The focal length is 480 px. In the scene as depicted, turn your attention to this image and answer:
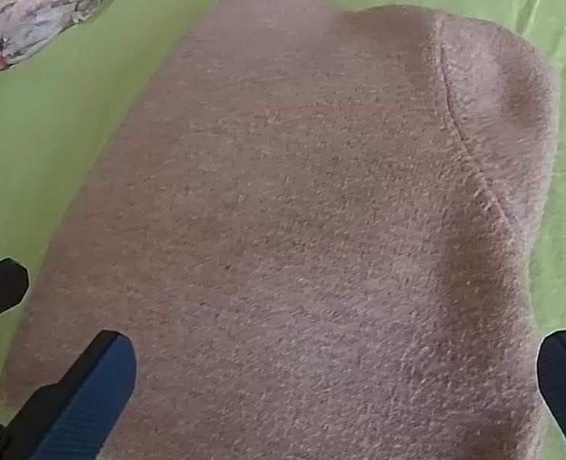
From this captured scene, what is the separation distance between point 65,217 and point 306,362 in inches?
5.59

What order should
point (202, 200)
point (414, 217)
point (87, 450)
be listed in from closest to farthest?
1. point (87, 450)
2. point (414, 217)
3. point (202, 200)

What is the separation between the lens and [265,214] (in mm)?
197

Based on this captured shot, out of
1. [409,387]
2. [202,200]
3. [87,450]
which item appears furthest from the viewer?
[202,200]

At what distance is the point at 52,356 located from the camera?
0.20m

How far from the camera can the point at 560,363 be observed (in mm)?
93

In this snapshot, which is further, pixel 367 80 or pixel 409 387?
pixel 367 80

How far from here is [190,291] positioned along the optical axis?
0.19 m

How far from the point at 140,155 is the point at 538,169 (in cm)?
18.5

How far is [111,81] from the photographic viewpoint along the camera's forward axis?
401 mm

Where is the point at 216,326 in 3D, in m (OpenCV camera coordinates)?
(-0.026, 0.037, 0.184)

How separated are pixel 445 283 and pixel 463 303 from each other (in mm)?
11

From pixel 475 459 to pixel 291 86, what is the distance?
185 millimetres

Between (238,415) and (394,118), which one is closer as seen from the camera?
(238,415)

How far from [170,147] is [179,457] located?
13.9cm

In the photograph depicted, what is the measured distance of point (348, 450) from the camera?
0.15 metres

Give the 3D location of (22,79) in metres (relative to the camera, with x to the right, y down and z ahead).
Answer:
(-0.300, -0.164, 0.470)

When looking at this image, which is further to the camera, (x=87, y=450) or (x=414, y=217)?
(x=414, y=217)

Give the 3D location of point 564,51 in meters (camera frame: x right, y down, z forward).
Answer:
(0.191, -0.122, 0.273)

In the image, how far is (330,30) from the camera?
0.28 m

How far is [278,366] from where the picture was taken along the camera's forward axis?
0.17 metres

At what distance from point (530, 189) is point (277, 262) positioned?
10.6cm

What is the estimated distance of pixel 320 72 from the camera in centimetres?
23.9
